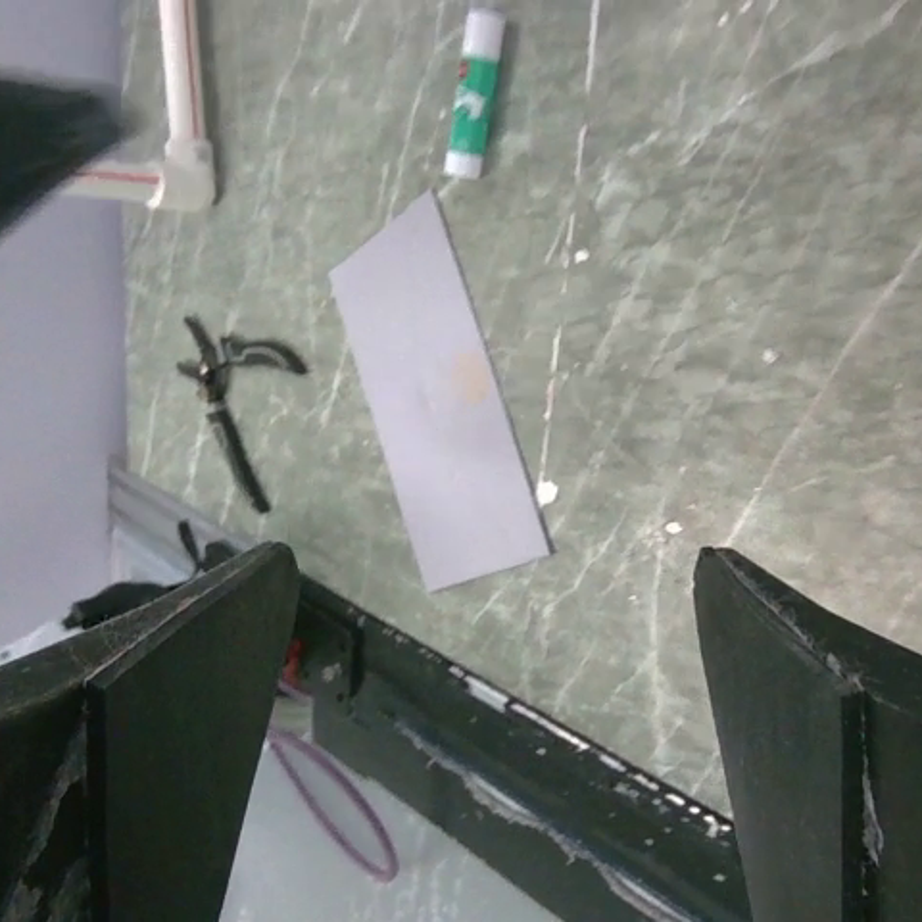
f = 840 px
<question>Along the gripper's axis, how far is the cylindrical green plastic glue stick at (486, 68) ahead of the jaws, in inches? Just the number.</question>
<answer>14</answer>
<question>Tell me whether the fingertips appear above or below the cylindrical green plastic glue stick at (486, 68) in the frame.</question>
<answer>below</answer>
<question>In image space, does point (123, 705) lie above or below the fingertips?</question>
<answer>below</answer>
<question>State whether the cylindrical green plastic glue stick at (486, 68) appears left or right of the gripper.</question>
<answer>left</answer>
